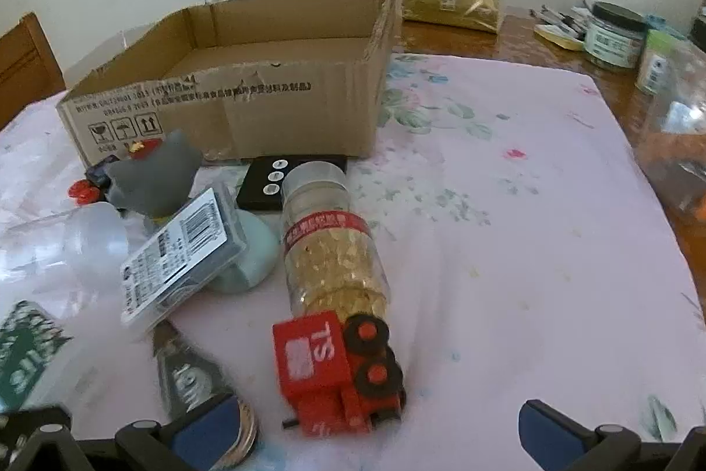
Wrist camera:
Query: Which is closer: the red toy train car at <338, 374>, the floral cloth at <539, 274>? Reply in plain English.
Result: The nearer one is the red toy train car.
Query: would the red toy train car at <338, 374> be more than 80 millimeters across
Answer yes or no.
Result: no
